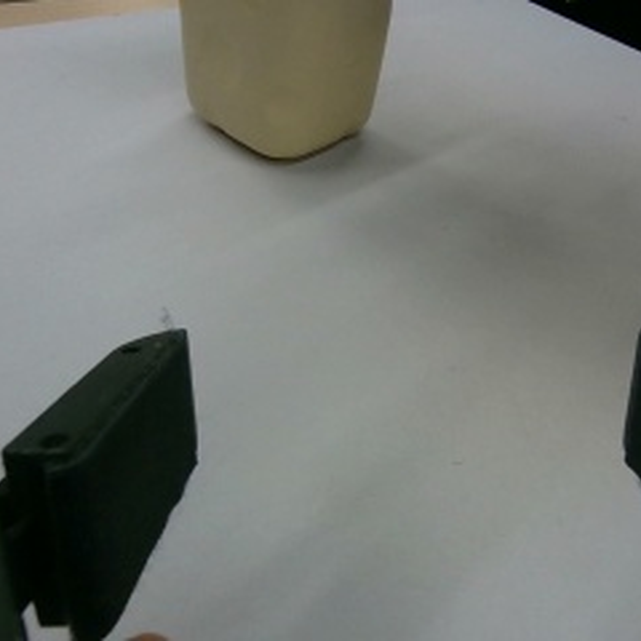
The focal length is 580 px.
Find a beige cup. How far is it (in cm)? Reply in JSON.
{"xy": [281, 54], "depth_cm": 25.6}
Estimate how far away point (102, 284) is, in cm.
22.4
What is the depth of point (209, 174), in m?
0.288
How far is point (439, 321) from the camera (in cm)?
24.1
